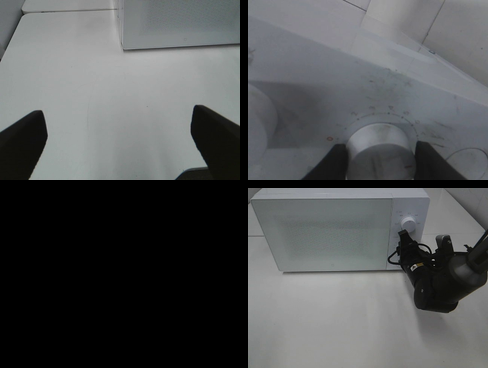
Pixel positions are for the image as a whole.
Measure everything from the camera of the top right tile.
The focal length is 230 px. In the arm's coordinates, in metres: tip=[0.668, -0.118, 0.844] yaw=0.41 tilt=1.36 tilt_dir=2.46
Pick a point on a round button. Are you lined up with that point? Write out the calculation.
Round button: pixel (468, 166)
Going straight down, the gripper lands at: (379, 159)
Gap right in the picture: about -0.003 m
Gap up in the picture: about 0.010 m, ignoring height (the point only appears below the landing spot because of the viewpoint)
Picture right, in the arm's axes = (cos(yaw), sin(yaw)) = (cos(0.41), sin(0.41)) = (0.917, 0.399)
Picture up, in the arm's axes = (-sin(yaw), cos(yaw)) = (-0.399, 0.917)
Move = gap right * picture right + gap up * picture up = -0.003 * (0.917, 0.399) + 0.010 * (-0.399, 0.917) = (-0.007, 0.008) m
Goal = tip + move = (0.668, -0.118) + (-0.007, 0.008) = (0.661, -0.110) m
Length of the move = sqrt((-0.007)^2 + 0.008^2) = 0.011 m
Lined up (within 0.02 m)? 0.011 < 0.02, so yes
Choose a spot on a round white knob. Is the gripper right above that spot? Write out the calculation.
Round white knob: pixel (379, 151)
Going straight down, the gripper lands at: (379, 159)
Gap right in the picture: about 0.011 m
Gap up in the picture: about 0.000 m
Picture right, in the arm's axes = (cos(yaw), sin(yaw)) = (cos(0.41), sin(0.41)) = (0.917, 0.399)
Picture up, in the arm's axes = (-sin(yaw), cos(yaw)) = (-0.399, 0.917)
Move = gap right * picture right + gap up * picture up = 0.011 * (0.917, 0.399) + 0.000 * (-0.399, 0.917) = (0.010, 0.004) m
Goal = tip + move = (0.668, -0.118) + (0.010, 0.004) = (0.678, -0.114) m
Length of the move = sqrt(0.010^2 + 0.004^2) = 0.011 m
Lined up (within 0.02 m)? 0.011 < 0.02, so yes
